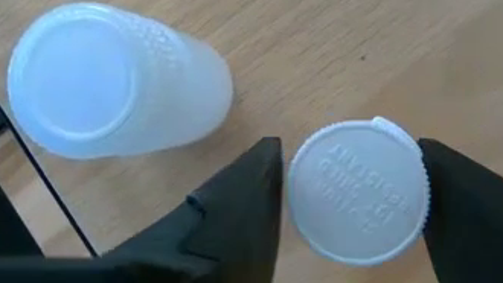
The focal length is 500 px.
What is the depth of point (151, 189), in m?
0.155
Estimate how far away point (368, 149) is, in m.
0.092
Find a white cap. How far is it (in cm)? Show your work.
Position in the image: (354, 190)
Endpoints: (358, 120), (358, 265)
Size in the image = 265 − 120 = 145 px
Physical size ≈ 2.7 cm
Depth = focal length × physical size / size in the image = 500 × 2.7 / 145 = 9.3 cm
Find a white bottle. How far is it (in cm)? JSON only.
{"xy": [112, 84], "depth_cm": 9.7}
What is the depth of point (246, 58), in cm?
15.5
